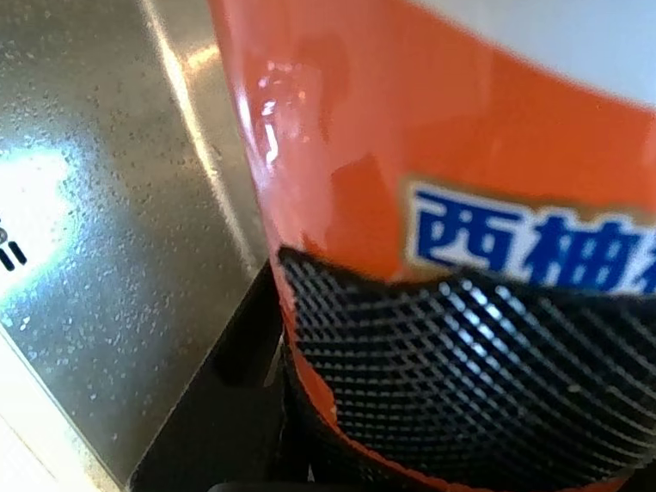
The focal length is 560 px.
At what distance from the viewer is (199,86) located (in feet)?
1.437

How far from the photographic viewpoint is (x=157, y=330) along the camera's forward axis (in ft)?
1.598

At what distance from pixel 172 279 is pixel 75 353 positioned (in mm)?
94

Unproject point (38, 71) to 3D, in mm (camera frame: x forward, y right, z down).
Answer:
(385, -186, -113)

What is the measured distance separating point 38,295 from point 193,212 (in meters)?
0.137

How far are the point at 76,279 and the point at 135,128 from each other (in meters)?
0.121

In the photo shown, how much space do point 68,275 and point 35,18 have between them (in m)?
0.172

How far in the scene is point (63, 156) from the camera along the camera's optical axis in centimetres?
40.6

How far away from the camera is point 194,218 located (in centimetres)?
49.8

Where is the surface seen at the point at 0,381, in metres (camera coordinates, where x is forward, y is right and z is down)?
(0.398, -0.217, 0.091)

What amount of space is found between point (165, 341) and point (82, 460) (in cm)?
10.8

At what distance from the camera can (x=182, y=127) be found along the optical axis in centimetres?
47.3

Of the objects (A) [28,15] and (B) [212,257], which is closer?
(A) [28,15]

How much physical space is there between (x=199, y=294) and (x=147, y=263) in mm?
62

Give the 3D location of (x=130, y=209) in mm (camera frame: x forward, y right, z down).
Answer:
(453, -151, -28)

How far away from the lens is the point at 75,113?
410mm

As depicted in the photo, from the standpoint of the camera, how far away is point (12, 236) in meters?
0.390

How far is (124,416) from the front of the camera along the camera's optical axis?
0.472m

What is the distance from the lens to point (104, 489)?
46.6cm
